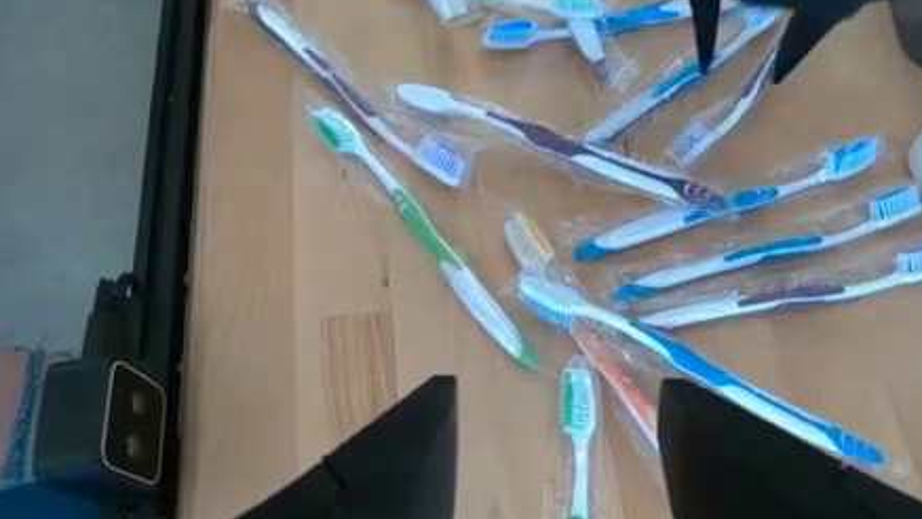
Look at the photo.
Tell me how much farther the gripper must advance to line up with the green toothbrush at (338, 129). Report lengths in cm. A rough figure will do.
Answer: 28 centimetres
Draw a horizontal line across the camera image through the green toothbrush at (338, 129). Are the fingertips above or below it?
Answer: below
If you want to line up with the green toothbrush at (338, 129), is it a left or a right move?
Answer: left
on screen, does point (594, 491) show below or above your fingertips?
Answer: below
